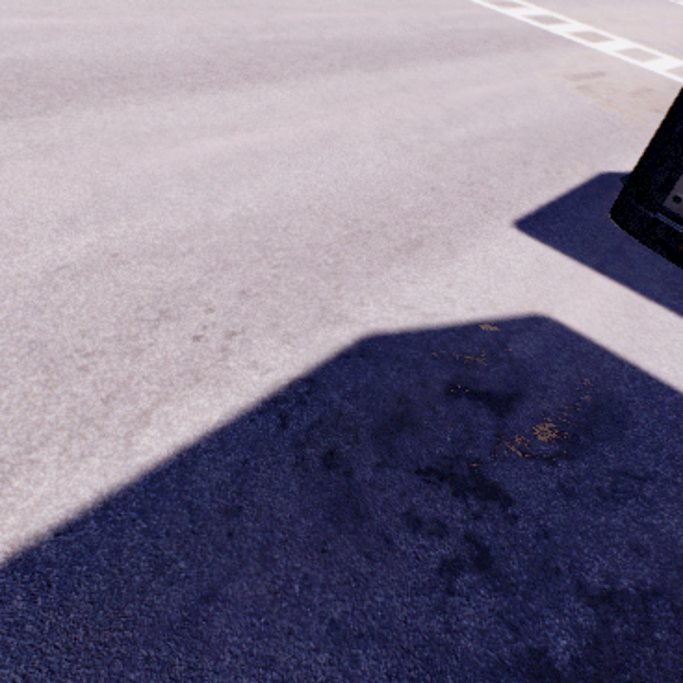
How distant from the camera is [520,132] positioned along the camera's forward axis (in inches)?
309

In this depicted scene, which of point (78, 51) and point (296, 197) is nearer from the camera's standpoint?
point (296, 197)

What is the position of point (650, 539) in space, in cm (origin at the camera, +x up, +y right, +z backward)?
(-109, 173, -322)

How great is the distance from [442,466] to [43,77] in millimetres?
5965

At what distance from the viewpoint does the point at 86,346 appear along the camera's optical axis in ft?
12.3

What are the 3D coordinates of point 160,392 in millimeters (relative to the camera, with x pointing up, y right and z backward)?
(-265, -988, -3557)

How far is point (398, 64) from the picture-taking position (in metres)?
9.28

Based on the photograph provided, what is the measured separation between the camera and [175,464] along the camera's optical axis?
3.22 meters

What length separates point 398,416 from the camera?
365 cm

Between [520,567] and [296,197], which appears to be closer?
[520,567]

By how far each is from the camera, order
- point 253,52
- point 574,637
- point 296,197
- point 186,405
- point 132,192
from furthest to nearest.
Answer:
point 253,52
point 296,197
point 132,192
point 186,405
point 574,637

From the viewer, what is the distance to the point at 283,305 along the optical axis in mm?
4279

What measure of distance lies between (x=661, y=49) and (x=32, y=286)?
17.8m

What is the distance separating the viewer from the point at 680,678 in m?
2.70

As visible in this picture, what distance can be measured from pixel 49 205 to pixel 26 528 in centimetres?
276

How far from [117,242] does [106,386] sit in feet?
4.73

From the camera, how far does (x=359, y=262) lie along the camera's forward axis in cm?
482

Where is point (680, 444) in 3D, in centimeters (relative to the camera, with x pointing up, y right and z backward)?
(-69, 228, -379)

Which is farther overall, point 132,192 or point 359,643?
point 132,192

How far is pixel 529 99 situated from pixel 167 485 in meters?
8.59

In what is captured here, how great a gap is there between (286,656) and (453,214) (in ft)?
13.8

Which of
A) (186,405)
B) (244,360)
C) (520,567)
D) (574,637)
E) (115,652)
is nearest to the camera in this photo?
(115,652)

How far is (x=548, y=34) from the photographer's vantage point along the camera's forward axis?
13.7 meters
